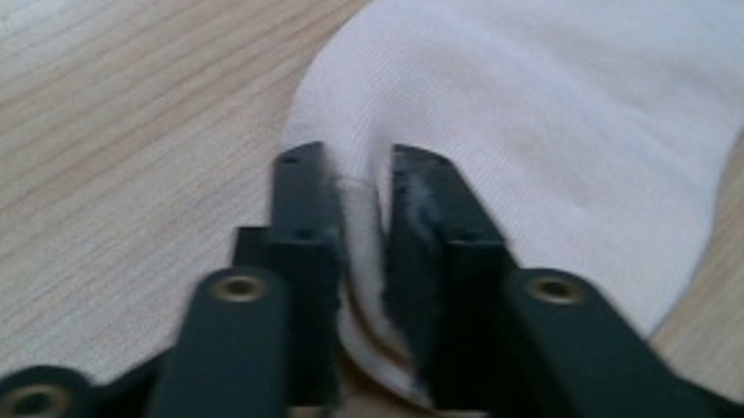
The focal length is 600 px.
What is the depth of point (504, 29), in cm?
13.6
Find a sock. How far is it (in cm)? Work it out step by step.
Pixel: (573, 53)
Edge pixels: (362, 12), (711, 215)
Size in the image = sqrt((711 - 362)**2 + (215 - 12)**2) = 404 px
Real size ~ 8.1 cm
Distance from the camera = focal length * real size / size in the image = 600 * 8.1 / 404 = 12.0 cm
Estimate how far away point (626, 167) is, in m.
0.113
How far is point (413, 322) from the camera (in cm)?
8.4
